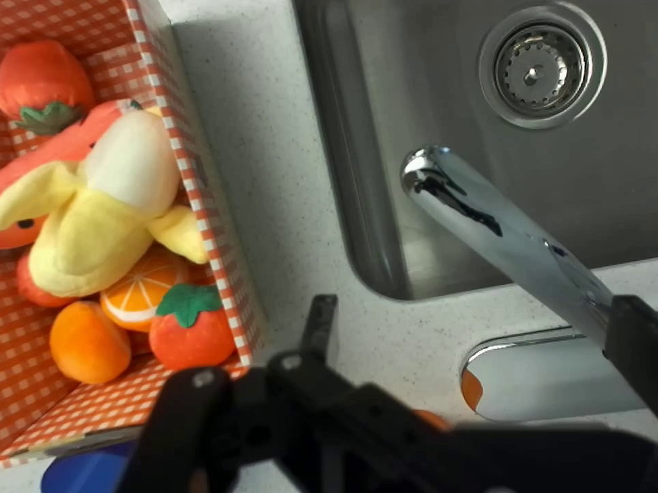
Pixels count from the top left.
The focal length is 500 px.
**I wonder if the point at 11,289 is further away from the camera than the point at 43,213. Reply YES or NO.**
YES

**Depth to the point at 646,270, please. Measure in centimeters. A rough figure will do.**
That's 32 cm.

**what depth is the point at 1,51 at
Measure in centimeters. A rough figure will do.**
The camera is 33 cm from the point at 1,51.

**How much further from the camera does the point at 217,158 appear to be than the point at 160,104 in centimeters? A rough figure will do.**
That's about 10 cm.

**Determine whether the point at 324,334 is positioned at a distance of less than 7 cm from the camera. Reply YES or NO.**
NO

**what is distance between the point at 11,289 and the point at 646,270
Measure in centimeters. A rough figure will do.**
Close to 42 cm.

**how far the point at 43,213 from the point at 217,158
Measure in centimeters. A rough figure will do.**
It's about 11 cm.

